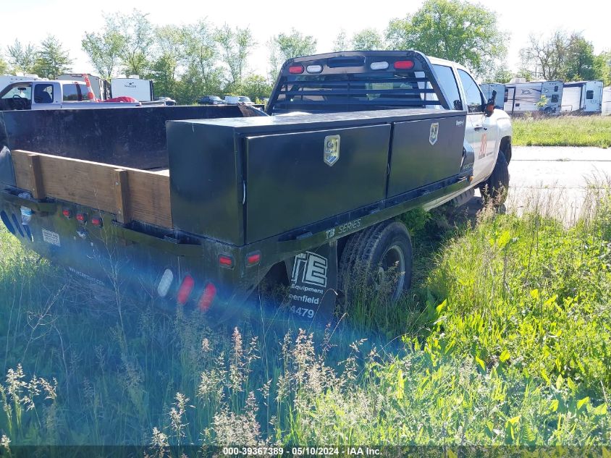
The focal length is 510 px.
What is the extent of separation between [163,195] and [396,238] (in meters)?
2.12

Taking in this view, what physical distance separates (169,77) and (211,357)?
6104 centimetres

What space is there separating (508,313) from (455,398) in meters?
1.49

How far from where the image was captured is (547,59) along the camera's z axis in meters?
64.7

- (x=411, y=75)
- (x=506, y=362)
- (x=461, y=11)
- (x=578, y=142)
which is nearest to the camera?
(x=506, y=362)

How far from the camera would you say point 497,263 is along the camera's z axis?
4780 mm

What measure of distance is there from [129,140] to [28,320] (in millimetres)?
2106

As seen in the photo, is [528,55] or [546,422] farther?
[528,55]

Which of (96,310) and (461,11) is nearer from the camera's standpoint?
(96,310)

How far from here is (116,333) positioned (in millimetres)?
3448

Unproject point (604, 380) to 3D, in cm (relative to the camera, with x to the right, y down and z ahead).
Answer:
(190, 96, 322)

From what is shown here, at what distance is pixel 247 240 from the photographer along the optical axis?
261cm

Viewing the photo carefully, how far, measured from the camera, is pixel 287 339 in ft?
9.91

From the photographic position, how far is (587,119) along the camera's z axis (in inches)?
1131

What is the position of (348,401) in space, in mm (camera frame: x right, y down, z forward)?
(236, 948, 2777)

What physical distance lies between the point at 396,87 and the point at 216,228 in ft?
12.5

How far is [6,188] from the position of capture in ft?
12.8

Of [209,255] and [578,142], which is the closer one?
[209,255]

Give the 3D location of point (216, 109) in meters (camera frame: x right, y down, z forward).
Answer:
(-1.04, -1.39, 5.90)

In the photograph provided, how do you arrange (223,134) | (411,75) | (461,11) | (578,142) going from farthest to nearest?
(461,11) > (578,142) > (411,75) > (223,134)

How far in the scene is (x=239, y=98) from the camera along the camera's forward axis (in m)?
37.8

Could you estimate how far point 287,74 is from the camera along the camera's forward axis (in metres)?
6.40

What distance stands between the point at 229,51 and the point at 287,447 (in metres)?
69.2
